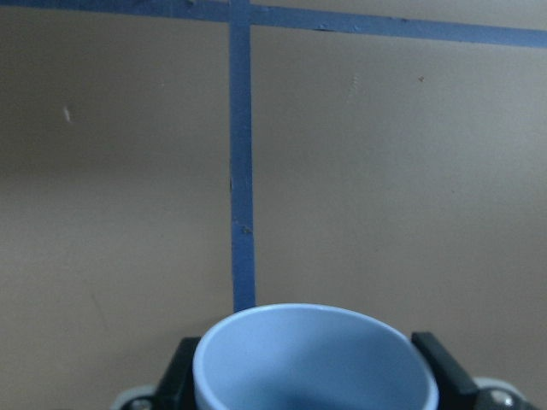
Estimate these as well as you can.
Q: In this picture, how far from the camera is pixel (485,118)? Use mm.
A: around 206 millimeters
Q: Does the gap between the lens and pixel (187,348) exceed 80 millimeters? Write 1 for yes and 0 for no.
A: 1
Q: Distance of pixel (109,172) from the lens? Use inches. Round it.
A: around 7 inches
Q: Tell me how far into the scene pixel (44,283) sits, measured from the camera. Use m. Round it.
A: around 0.16 meters
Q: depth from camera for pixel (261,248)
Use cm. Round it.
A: around 18 centimeters
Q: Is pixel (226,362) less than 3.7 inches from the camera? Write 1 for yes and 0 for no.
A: 0
